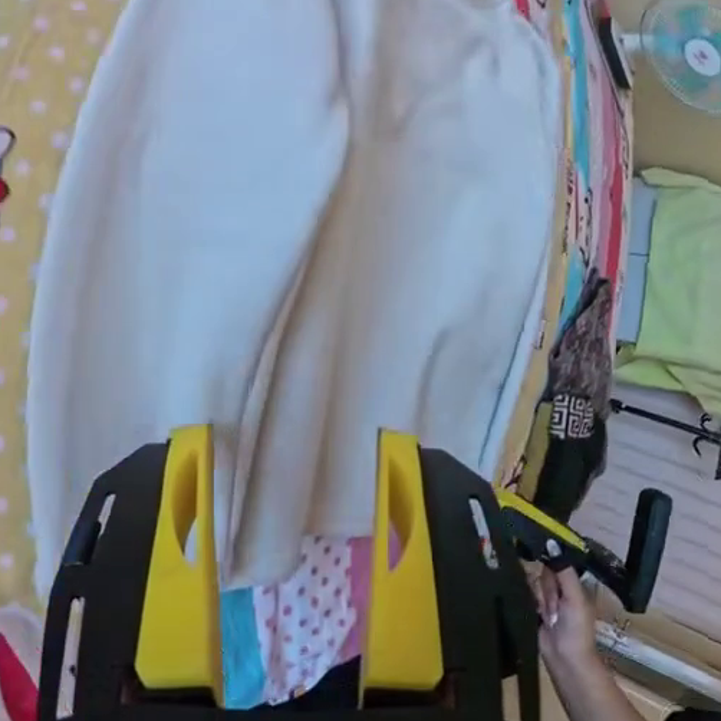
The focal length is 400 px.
| camera-to-spot at (17, 441) distance | 127 millimetres |
| camera-to-spot at (638, 387) distance | 1734 millimetres |
| camera-to-spot at (32, 295) distance | 127 millimetres |
